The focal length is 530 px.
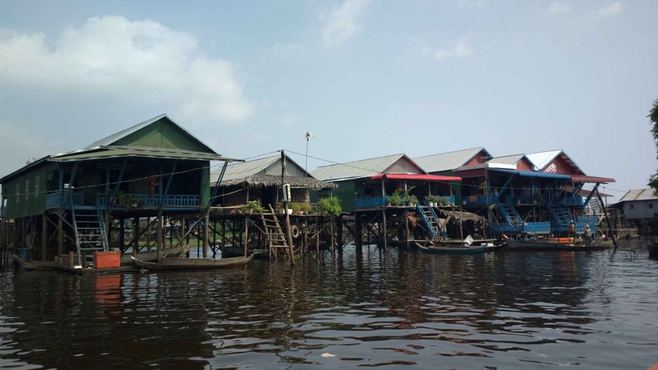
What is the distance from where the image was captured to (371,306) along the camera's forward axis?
46.1 feet

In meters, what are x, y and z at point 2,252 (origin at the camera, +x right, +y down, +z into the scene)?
(-22.18, 4.58, 35.78)

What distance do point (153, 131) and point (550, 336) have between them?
24.6 meters

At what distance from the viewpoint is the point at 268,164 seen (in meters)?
35.9

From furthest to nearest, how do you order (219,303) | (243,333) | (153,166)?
(153,166) > (219,303) > (243,333)

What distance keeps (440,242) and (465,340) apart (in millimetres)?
27488

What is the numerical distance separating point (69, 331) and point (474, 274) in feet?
52.8

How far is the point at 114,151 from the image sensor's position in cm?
2622

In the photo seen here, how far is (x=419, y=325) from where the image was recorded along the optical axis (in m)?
11.5

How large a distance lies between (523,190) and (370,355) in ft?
136

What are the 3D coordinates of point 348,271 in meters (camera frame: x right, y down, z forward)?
(0.94, 4.07, 24.81)

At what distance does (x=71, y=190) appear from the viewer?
24984mm

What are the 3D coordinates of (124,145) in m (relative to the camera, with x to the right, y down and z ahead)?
(-11.02, -2.16, 28.45)

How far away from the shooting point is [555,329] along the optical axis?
35.6 ft

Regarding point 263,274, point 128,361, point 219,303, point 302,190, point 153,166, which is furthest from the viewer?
point 302,190

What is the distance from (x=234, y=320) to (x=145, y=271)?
1465cm

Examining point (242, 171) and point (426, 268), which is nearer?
point (426, 268)

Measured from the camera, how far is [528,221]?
4822 cm

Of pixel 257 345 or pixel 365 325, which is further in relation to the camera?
pixel 365 325

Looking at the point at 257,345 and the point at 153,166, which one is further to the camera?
the point at 153,166

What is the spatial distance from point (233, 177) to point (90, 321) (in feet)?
84.8

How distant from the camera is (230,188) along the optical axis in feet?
114

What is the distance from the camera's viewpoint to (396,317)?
1234 centimetres
